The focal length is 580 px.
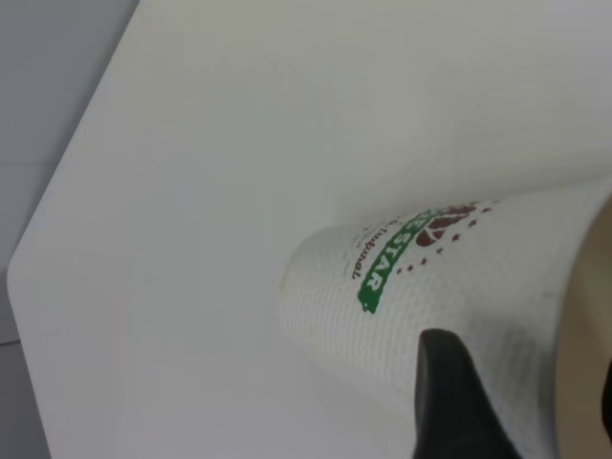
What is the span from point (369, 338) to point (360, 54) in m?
0.15

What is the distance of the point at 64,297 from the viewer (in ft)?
1.80

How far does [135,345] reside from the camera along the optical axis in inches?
18.10

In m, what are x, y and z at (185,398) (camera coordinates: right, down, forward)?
(-0.090, 0.114, 0.415)

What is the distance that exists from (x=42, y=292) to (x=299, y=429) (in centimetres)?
37.2

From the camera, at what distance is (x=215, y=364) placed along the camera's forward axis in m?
0.38

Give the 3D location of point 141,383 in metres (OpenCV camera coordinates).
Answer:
(-0.134, 0.115, 0.460)

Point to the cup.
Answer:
[430, 287]

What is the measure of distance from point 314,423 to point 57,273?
1.122 ft

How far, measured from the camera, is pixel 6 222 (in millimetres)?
578

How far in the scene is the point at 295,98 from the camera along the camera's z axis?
1.005ft

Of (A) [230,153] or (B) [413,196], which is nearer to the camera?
(B) [413,196]

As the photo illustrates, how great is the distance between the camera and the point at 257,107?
32.8 centimetres

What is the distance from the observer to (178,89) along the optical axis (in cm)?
38.2

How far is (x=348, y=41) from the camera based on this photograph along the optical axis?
0.911 ft

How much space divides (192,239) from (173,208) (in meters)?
0.03

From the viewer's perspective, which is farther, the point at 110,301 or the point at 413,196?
the point at 110,301

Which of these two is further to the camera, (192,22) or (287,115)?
(192,22)
